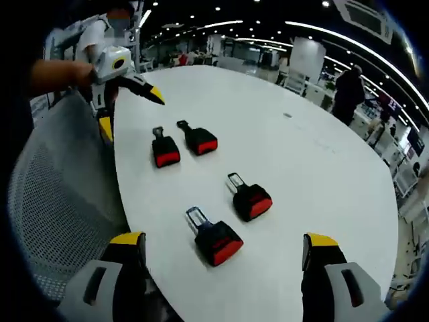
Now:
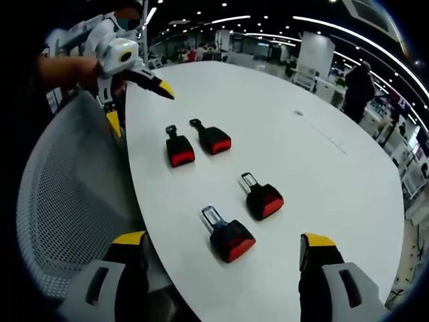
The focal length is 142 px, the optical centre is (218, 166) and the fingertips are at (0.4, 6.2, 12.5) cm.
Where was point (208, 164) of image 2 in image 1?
[193, 164]
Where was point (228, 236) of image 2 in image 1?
[214, 238]
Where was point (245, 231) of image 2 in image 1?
[232, 233]
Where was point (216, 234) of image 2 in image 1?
[201, 236]
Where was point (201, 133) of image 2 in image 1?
[187, 134]
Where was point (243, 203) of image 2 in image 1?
[229, 204]
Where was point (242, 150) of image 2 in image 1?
[229, 151]
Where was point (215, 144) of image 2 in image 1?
[201, 145]
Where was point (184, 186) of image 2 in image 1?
[169, 187]
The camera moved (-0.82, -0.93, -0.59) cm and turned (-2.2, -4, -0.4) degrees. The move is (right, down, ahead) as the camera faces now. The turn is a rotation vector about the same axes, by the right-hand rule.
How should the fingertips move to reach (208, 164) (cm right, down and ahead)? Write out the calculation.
Same point in image 1: (193, 164)
Lens distortion: small
Corrected for the turn = (193, 164) rotated by (2.2, 4, 0.4) degrees = (203, 158)
Shift in y = 158 − 164 = -6 px, too small to triangulate
Depth by eye ≈ 29.2 cm
Right of the camera = (x − centre x) × depth / focal length = (208 − 218) × 29.2 / 142 = -2.1 cm
Down from the camera = (y − centre y) × depth / focal length = (164 − 166) × 29.2 / 142 = -0.4 cm
Offset = (right, down, depth) − fingertips = (-2.1, -0.4, 29.2) − (0.4, 6.2, 12.5) = (-2.5, -6.6, 16.7) cm
Between the fingers? no
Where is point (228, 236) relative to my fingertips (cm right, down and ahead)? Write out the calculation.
Same point in image 1: (214, 238)
Lens distortion: small
Corrected for the turn = (214, 238) rotated by (2.2, 4, 0.4) degrees = (223, 231)
Shift in x = 223 − 228 = -5 px, too small to triangulate
Depth by eye ≈ 17.6 cm
Right of the camera ≈ 1.3 cm
Down from the camera ≈ 9.6 cm
Offset = (right, down, depth) − fingertips = (1.3, 9.6, 17.6) − (0.4, 6.2, 12.5) = (0.9, 3.4, 5.1) cm
Between the fingers? no
